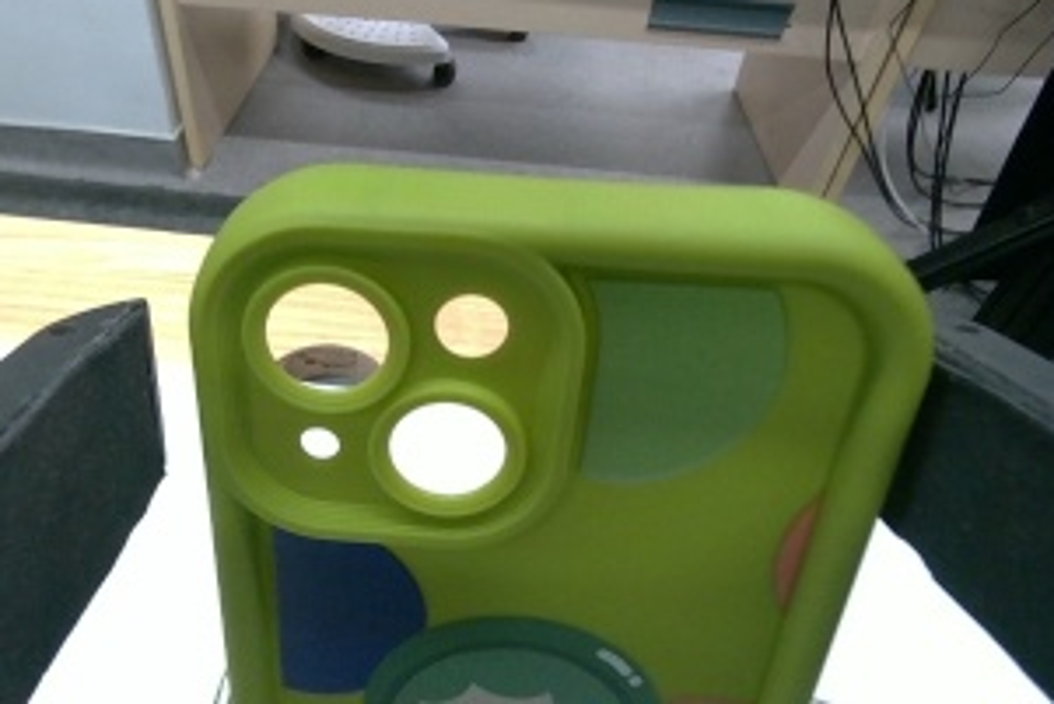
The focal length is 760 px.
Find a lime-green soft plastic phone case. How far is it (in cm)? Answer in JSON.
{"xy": [544, 520], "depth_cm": 8.8}
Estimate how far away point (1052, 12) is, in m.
1.123
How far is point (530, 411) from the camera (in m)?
0.081
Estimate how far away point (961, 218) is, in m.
1.441
